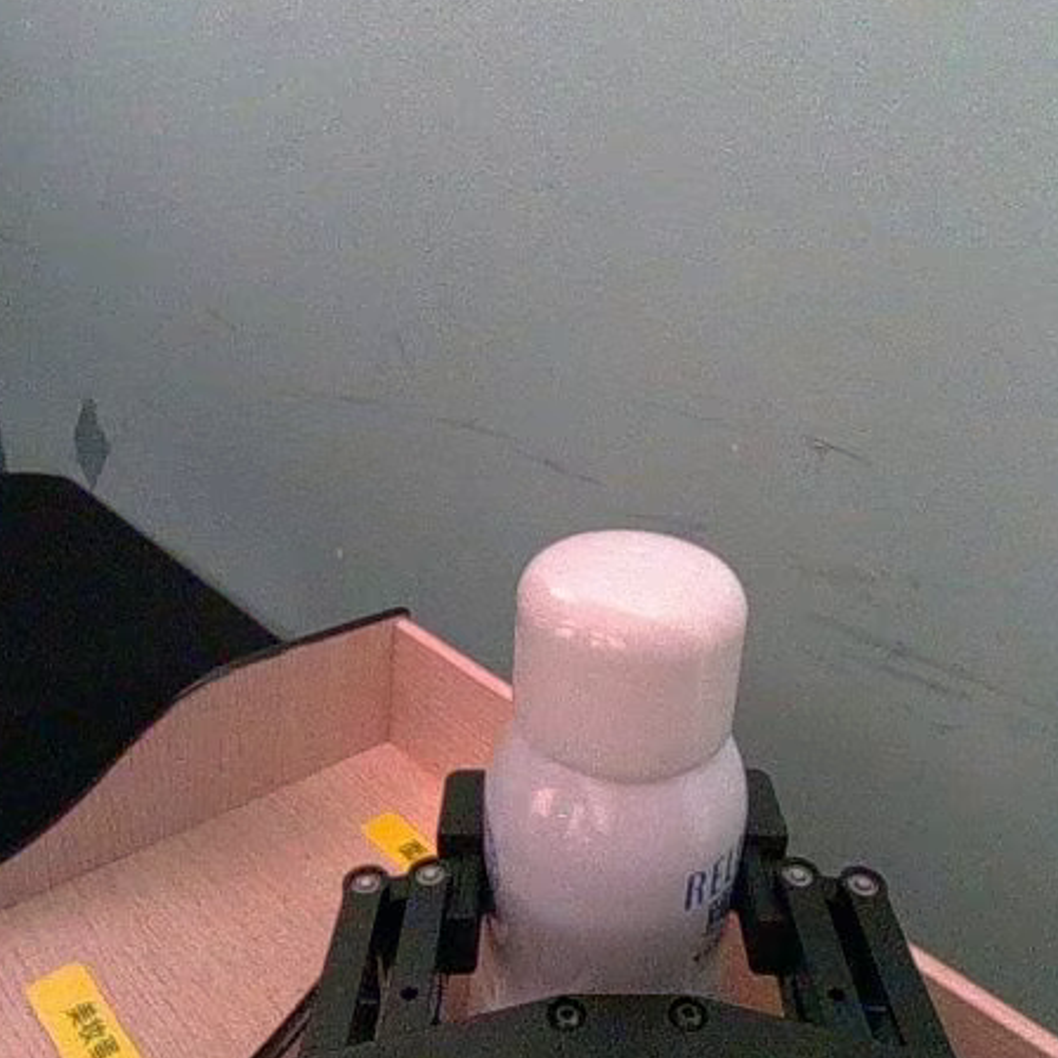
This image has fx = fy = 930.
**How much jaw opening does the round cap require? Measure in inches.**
About 1.2 in

